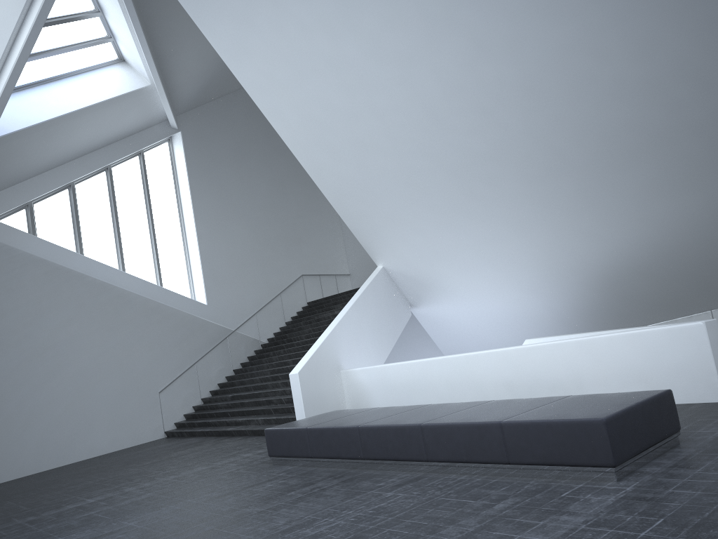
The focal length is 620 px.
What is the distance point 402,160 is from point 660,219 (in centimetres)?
507

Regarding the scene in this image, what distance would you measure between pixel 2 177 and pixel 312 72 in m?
8.31

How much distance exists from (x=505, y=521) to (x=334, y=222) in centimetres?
2259

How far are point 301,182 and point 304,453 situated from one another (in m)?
17.9

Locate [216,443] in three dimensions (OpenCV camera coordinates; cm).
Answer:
(-318, 388, 1386)

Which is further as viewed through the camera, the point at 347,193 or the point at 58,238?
the point at 58,238

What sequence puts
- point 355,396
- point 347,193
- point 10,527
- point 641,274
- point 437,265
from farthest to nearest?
point 437,265 > point 347,193 > point 355,396 > point 641,274 > point 10,527

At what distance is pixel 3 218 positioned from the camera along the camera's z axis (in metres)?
15.7

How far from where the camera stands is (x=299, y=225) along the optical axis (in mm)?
24979

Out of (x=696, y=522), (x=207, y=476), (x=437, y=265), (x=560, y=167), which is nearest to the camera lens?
(x=696, y=522)

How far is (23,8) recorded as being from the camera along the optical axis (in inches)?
443

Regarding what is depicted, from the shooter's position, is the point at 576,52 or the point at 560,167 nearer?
the point at 576,52

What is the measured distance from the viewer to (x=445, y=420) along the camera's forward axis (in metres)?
7.24

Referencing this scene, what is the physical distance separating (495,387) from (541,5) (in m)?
6.26

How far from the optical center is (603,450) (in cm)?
560

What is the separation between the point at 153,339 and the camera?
59.0ft

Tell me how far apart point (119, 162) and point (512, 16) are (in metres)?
14.0

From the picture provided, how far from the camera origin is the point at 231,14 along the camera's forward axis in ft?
38.1

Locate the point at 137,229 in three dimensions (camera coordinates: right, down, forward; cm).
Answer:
(-680, -124, 1912)

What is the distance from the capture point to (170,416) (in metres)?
17.9

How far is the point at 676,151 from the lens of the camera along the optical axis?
933cm

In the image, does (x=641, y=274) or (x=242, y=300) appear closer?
(x=641, y=274)

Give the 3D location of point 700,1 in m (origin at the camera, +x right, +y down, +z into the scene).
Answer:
(3.99, -3.13, 7.26)
